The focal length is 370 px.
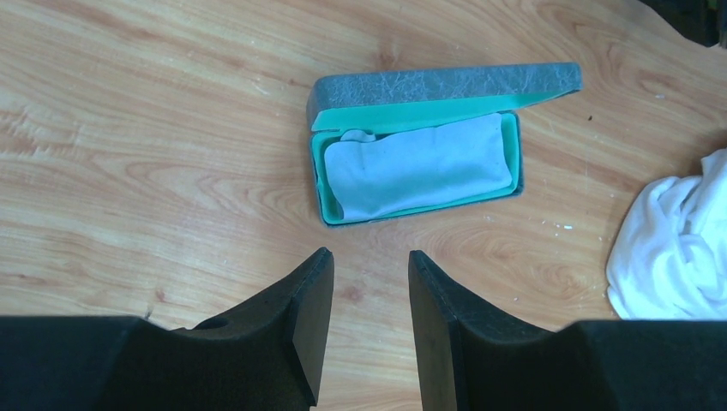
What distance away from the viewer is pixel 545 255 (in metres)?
0.321

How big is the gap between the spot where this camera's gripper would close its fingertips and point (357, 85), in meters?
0.086

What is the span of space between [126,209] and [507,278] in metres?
0.290

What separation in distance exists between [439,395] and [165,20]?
0.262 metres

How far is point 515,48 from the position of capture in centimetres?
29.5

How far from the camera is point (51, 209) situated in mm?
224

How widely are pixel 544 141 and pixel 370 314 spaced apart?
0.203 metres

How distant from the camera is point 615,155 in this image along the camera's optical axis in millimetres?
330

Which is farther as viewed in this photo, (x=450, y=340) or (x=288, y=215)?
(x=288, y=215)

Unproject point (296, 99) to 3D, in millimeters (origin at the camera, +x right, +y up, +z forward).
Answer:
(-51, 76, 255)

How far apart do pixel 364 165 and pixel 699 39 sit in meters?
0.255

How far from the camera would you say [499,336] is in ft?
0.211

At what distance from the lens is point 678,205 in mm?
312

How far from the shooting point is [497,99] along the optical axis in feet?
0.702

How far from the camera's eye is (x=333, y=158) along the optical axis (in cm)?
25.2

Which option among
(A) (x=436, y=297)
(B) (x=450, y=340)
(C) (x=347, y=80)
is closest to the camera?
(B) (x=450, y=340)

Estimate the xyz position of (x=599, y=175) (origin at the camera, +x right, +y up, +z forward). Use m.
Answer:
(0.205, 0.030, 0.328)

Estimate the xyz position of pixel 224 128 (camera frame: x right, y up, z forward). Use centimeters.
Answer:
(-9.7, 5.4, 24.5)

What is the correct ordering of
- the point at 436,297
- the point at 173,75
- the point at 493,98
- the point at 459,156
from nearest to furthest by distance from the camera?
the point at 436,297, the point at 493,98, the point at 173,75, the point at 459,156

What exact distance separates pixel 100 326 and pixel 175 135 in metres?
0.236

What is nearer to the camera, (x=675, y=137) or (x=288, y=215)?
(x=288, y=215)

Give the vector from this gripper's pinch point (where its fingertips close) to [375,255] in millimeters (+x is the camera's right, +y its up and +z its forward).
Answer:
(4, -17, 131)

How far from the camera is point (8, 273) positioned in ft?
0.725

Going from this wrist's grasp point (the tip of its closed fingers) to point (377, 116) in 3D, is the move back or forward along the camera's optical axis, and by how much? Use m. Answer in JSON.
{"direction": "forward", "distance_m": 0.064}

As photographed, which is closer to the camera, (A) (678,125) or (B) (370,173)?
(B) (370,173)

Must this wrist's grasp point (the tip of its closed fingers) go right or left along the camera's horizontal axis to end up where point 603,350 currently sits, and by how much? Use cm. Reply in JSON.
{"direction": "right", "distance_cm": 2.1}

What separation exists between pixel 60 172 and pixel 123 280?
7.6 cm
